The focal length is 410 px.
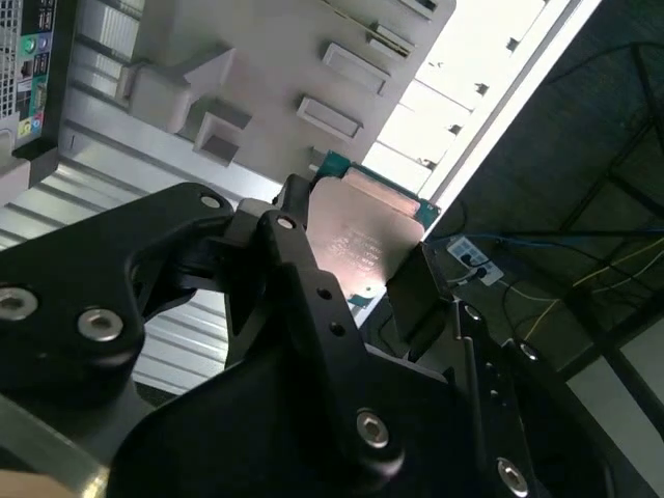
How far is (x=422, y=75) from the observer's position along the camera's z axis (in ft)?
1.153

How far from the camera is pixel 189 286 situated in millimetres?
102

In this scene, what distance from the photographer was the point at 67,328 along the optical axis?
57mm

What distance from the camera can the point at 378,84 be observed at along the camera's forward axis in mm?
340

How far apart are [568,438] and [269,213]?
8.9 centimetres

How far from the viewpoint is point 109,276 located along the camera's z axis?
0.226ft

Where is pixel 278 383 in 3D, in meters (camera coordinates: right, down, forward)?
(-0.009, 0.024, 0.071)

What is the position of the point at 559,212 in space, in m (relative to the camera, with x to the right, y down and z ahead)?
(0.739, -0.112, 1.314)

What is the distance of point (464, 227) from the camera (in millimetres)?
1355

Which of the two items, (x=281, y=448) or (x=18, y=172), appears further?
(x=18, y=172)

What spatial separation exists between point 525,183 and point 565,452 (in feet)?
4.343

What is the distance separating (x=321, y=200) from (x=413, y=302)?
0.046 meters

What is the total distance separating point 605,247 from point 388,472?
1620 mm

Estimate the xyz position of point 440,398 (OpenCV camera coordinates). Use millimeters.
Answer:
(23, 32, 85)

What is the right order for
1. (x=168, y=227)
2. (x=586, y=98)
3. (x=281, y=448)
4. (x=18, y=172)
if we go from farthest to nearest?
(x=586, y=98) → (x=18, y=172) → (x=168, y=227) → (x=281, y=448)

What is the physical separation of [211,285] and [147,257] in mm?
26

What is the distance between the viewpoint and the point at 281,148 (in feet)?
1.255

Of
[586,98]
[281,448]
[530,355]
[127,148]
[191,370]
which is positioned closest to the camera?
[281,448]

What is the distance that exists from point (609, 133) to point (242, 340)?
141.3 cm

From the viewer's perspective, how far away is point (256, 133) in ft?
1.229

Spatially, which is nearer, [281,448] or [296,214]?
[281,448]

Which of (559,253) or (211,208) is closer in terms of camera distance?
(211,208)

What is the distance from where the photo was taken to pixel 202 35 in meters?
0.333
